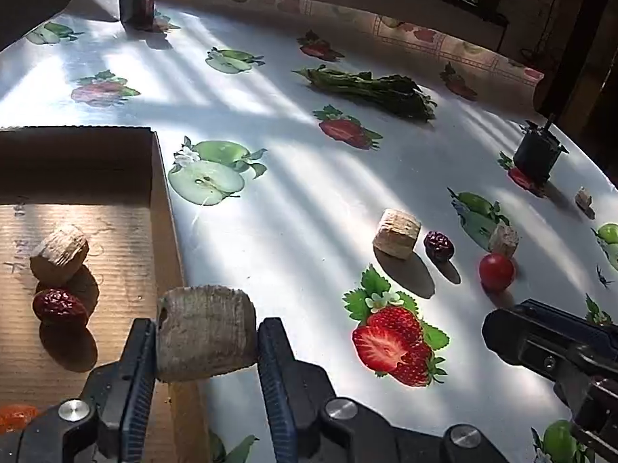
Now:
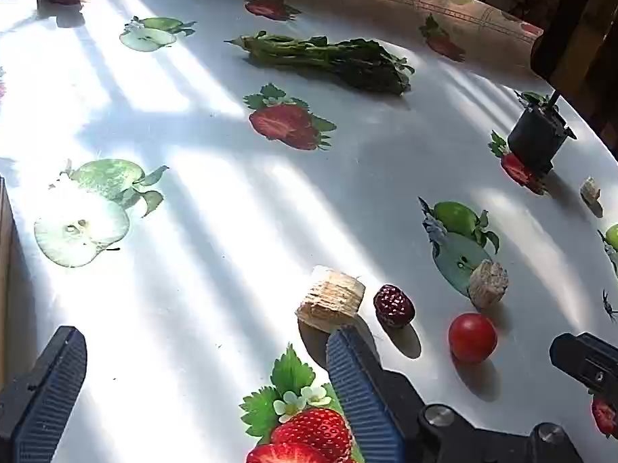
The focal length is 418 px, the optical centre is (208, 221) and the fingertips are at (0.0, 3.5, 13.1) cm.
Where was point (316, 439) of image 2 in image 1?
[398, 326]
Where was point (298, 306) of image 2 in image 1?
[375, 235]
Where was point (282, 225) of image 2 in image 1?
[353, 191]
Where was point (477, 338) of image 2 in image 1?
[501, 269]
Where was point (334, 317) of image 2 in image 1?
[401, 243]
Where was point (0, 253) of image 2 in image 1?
[156, 183]
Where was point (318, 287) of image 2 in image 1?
[390, 218]
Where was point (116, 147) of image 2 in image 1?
[223, 134]
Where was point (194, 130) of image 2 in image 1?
[280, 129]
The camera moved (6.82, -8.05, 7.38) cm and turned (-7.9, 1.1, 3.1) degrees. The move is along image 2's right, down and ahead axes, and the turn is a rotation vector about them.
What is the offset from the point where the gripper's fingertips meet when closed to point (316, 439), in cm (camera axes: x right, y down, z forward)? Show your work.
Same point in image 1: (398, 326)
Lens distortion: too large to triangulate
Estimated depth: about 18.1 cm
Right of the camera: about 5.3 cm
Down from the camera: about 10.8 cm
From the fingertips = (right, down, depth) - fingertips = (5.3, 10.8, 18.1) - (0.0, 3.5, 13.1) = (5.3, 7.3, 5.0) cm
Between the fingers? no
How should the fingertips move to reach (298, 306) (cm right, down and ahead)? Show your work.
Same point in image 1: (375, 235)
Lens distortion: small
Without the rotation = (375, 235) rotated by (7.9, -1.1, -3.1) degrees = (366, 168)
Shift in y = 168 - 306 = -138 px
Pixels from centre = 168 - 221 = -53 px
Depth = (focal length * move down - pixels from centre * move ahead) / shift = (418 * (-8.05) - (-53) * 7.38) / (-138) = (-3364.9 - (-391.14)) / (-138) = -2973.76 / (-138) = 21.5 cm
Right of the camera: about 4.8 cm
Down from the camera: about 4.5 cm
From the fingertips = (right, down, depth) - fingertips = (4.8, 4.5, 21.5) - (0.0, 3.5, 13.1) = (4.8, 1.0, 8.4) cm
Between the fingers? no
